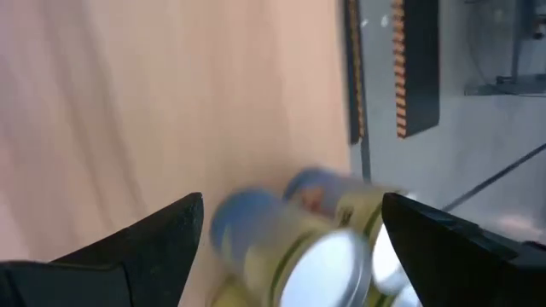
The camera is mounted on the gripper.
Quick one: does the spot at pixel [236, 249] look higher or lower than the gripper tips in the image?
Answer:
lower
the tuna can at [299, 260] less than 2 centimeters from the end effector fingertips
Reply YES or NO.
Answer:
NO
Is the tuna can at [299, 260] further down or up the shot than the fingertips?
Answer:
down
